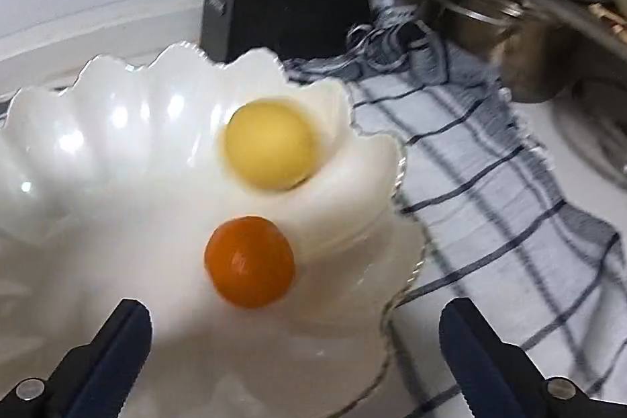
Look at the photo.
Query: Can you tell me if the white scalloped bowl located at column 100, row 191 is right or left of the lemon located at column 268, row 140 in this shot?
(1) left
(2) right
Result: 1
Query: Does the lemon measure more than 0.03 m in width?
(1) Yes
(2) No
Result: 1
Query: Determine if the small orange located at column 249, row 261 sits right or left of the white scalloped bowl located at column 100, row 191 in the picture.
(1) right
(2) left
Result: 1
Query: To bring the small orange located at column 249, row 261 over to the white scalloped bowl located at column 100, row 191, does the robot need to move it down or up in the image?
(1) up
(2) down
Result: 1
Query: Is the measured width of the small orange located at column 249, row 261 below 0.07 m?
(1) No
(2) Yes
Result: 2
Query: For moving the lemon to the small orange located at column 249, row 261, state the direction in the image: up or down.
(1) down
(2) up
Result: 1
